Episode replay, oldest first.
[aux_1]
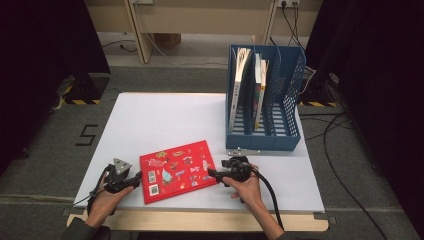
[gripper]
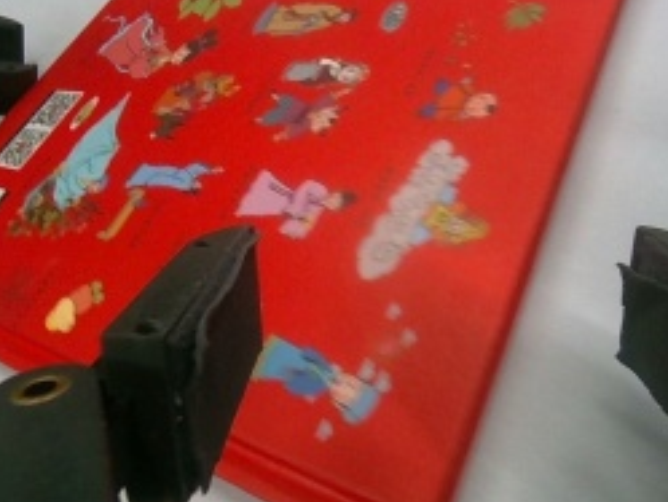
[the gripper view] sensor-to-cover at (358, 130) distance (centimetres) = 17
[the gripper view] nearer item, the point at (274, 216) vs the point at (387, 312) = point at (387, 312)
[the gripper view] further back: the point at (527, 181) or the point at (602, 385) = point at (527, 181)
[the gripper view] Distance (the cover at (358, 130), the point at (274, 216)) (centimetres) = 4
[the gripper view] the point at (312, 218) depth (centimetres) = 16
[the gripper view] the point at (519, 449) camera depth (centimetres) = 12
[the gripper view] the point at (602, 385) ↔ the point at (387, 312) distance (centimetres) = 5
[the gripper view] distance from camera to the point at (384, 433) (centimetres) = 12
